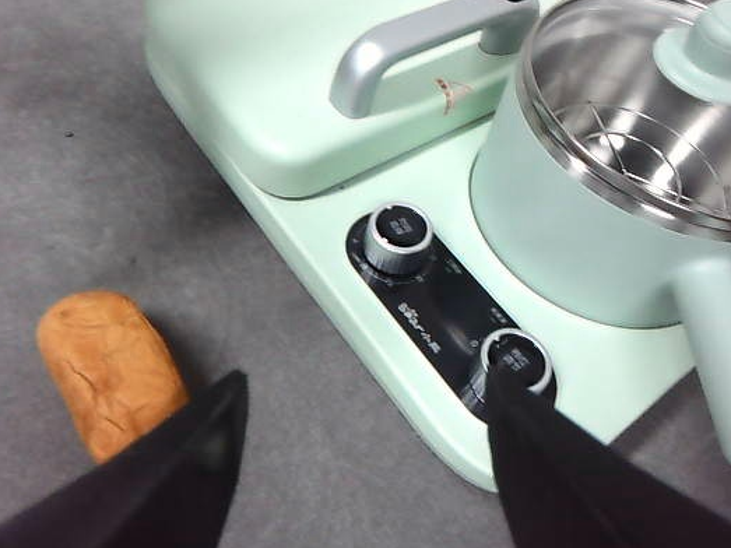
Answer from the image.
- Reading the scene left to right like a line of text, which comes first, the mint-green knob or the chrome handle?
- The chrome handle
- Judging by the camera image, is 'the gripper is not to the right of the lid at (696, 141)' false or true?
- True
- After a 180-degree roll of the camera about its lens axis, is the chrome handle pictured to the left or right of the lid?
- Right
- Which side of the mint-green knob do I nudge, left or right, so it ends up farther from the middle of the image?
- Left
